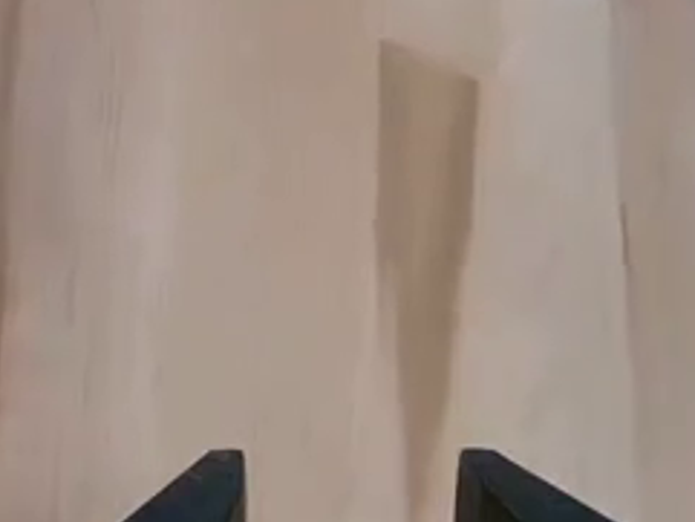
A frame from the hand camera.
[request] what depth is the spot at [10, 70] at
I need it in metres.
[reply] 0.171 metres
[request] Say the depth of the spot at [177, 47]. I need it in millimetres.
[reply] 194 millimetres
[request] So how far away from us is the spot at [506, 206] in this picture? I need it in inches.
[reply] 9.4 inches
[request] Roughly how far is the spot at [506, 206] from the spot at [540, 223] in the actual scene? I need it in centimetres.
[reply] 1.2 centimetres
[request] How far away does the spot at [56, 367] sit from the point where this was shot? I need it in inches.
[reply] 6.3 inches
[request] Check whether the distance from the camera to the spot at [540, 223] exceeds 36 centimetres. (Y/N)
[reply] N
